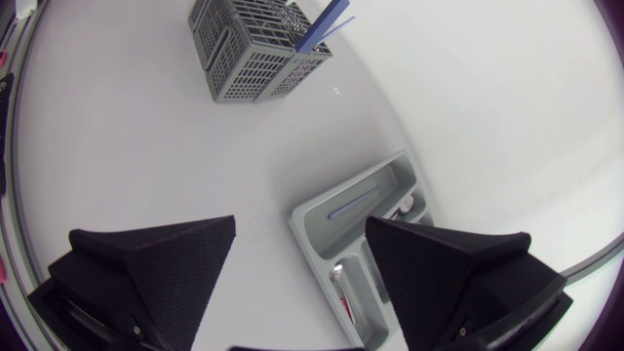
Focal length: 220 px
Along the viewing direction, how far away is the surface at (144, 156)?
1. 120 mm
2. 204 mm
2.
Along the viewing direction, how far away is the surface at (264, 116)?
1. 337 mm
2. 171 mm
1.
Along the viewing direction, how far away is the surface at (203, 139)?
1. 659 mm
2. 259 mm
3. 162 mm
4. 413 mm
2.
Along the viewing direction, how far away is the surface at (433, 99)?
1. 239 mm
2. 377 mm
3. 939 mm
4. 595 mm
4.
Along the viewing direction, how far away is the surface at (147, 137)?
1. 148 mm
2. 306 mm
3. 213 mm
3.
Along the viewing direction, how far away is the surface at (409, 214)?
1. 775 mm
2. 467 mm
2.
